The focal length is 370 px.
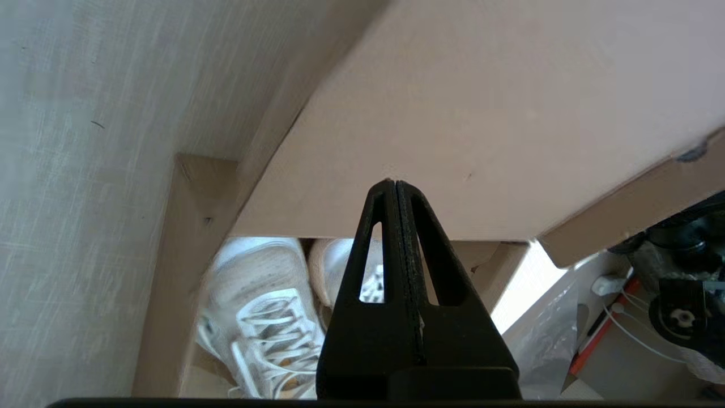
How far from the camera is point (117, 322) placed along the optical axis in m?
0.29

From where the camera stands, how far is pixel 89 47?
0.711 feet

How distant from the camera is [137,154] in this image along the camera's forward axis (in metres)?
0.25

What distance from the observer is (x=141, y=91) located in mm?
237

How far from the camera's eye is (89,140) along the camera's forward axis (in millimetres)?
232

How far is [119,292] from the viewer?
281mm

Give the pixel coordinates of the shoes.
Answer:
[266, 301]

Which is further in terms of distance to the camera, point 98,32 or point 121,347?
point 121,347

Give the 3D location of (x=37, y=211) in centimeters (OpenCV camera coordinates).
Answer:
(-21.0, 0.3, 23.4)

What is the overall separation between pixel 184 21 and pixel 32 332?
245 mm

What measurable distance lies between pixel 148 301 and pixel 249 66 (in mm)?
204

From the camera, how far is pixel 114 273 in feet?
0.90

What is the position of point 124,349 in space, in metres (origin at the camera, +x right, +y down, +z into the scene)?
(-0.199, 0.118, 0.303)

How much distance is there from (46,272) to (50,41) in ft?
0.50

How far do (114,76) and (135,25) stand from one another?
34 mm

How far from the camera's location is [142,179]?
25.7cm
